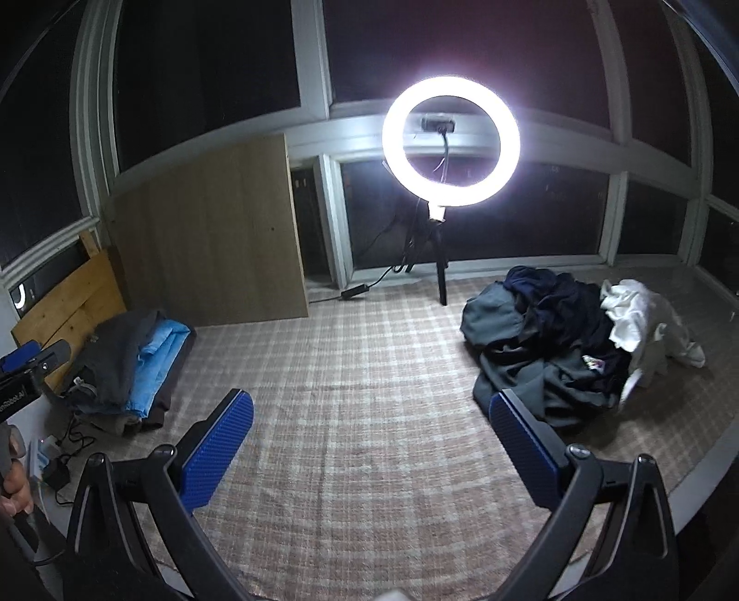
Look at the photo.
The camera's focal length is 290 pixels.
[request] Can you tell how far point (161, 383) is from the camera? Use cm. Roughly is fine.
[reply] About 41 cm
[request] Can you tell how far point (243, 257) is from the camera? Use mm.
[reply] About 602 mm
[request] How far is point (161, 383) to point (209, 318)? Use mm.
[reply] About 276 mm
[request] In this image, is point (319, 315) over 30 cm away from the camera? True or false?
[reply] True
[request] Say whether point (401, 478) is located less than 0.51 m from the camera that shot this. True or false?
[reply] True
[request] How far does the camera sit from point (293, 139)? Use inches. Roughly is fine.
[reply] About 21 in
